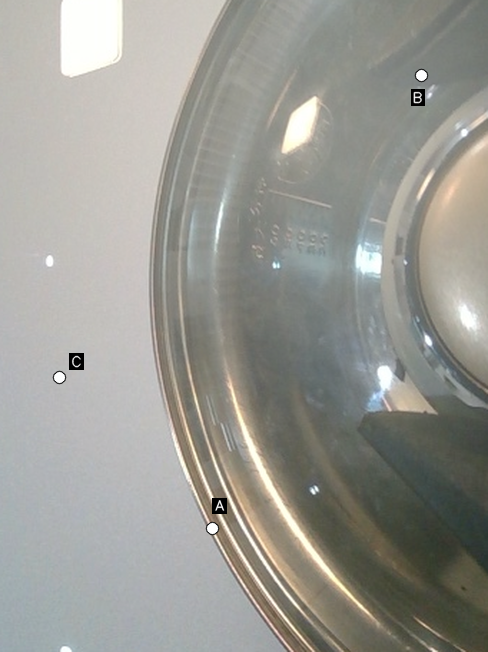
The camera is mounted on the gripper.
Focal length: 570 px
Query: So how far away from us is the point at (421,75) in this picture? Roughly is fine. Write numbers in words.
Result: eight centimetres
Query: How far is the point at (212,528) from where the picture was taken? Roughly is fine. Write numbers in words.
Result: sixteen centimetres
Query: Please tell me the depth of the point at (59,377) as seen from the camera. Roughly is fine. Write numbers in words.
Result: forty-six centimetres
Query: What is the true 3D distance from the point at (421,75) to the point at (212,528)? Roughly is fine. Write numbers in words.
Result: thirteen centimetres
